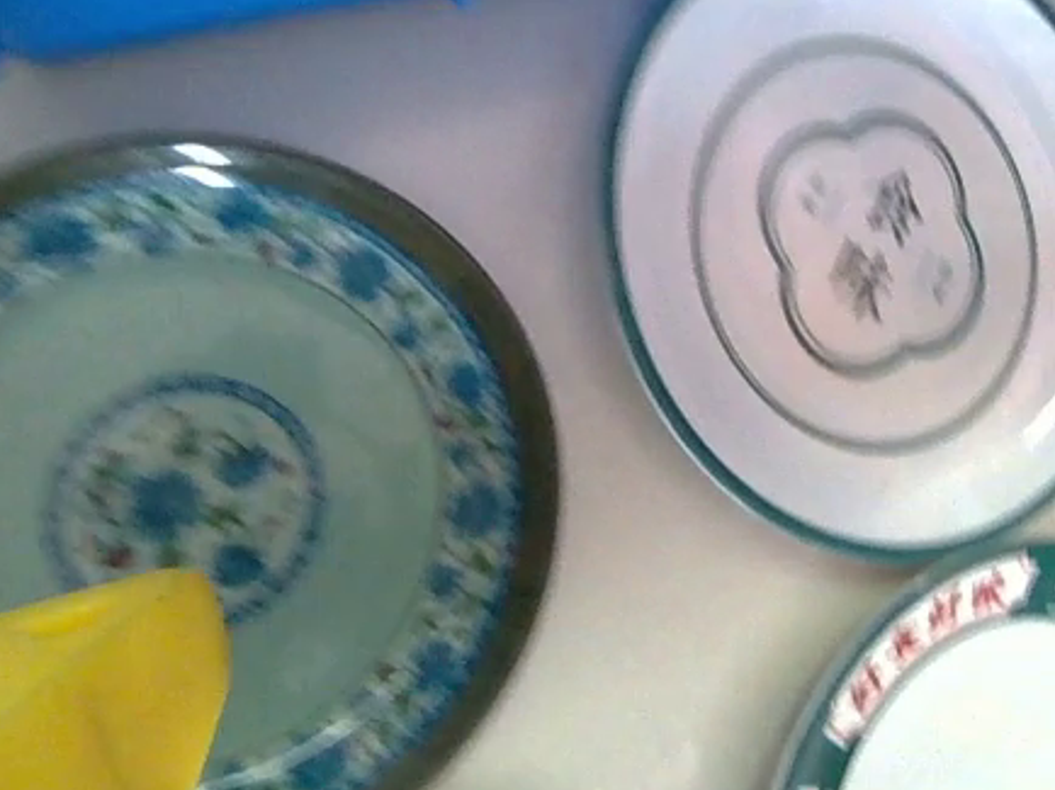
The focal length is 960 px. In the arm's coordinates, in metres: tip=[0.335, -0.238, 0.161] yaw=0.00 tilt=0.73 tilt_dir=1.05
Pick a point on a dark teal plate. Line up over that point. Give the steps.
Dark teal plate: pixel (168, 460)
Going straight down, the gripper lands at: (425, 510)
Offset right in the picture ≈ -0.053 m
Offset up in the picture ≈ 0.013 m
Picture right, in the arm's axes = (cos(yaw), sin(yaw)) = (cos(0.00), sin(0.00)) = (1.000, 0.000)
Picture up, in the arm's axes = (-sin(yaw), cos(yaw)) = (0.000, 1.000)
Move = offset right · picture right + offset up · picture up = -0.053 · (1.000, 0.000) + 0.013 · (0.000, 1.000) = (-0.053, 0.013) m
Goal = tip + move = (0.335, -0.238) + (-0.053, 0.013) = (0.282, -0.225) m
Distance to move = √((-0.053)² + 0.013²) = 0.055 m
Lined up before moving (within 0.02 m)? 0.055 ≥ 0.02, so no
